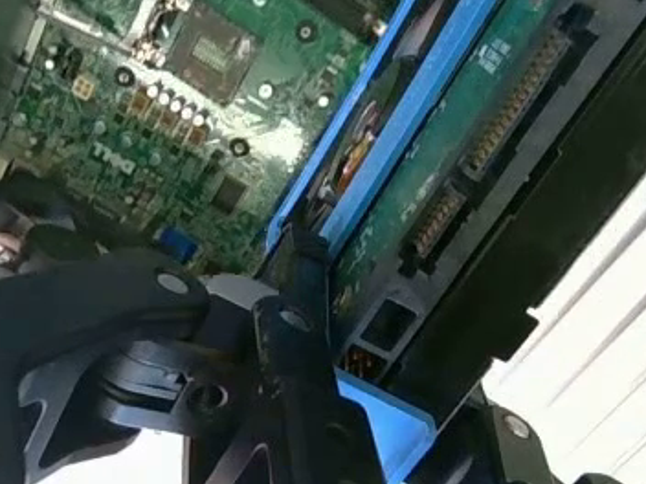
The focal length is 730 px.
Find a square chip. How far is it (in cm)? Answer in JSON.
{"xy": [215, 54], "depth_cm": 39.9}
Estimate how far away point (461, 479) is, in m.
0.125
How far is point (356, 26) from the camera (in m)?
0.381
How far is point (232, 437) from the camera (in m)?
0.111
